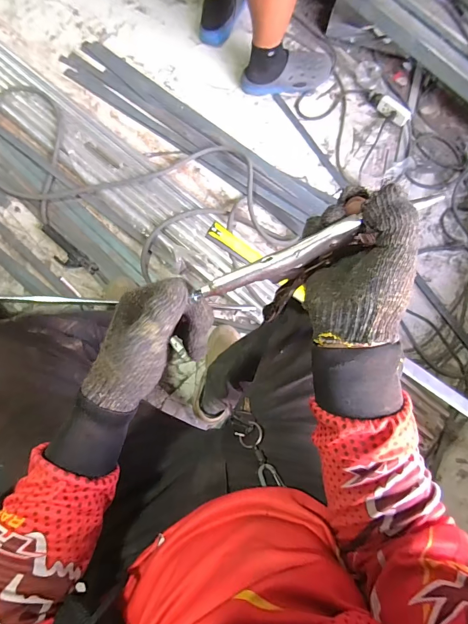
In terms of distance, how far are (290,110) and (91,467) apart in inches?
45.28

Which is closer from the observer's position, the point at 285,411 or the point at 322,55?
the point at 285,411

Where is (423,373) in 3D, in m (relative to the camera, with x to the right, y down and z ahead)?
(0.271, 0.088, 0.490)

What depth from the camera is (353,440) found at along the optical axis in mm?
291

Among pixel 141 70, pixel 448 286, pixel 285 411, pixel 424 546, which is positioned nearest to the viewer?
pixel 424 546

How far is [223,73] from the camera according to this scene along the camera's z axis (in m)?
1.11

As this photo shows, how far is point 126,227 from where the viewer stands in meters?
0.99

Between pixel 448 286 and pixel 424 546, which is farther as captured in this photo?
pixel 448 286

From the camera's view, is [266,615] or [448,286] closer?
[266,615]

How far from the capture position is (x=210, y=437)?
0.44 m

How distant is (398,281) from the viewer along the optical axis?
0.25 m

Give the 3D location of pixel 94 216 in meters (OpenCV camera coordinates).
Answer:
(-0.408, -0.279, 1.003)

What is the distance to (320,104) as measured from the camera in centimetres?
109.5

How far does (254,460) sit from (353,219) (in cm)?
28.6

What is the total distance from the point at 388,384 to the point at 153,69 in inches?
48.44

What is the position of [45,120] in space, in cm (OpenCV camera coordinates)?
(-57.1, -58.1, 103.9)

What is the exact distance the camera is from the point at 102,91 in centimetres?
108.5

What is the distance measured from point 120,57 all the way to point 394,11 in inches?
32.91

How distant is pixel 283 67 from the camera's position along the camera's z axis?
1.03m

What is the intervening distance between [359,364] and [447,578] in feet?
0.52

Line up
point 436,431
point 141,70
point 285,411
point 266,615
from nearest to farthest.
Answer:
point 266,615 < point 285,411 < point 436,431 < point 141,70

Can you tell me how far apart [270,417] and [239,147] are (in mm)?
880

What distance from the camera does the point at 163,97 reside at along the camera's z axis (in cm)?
108.5
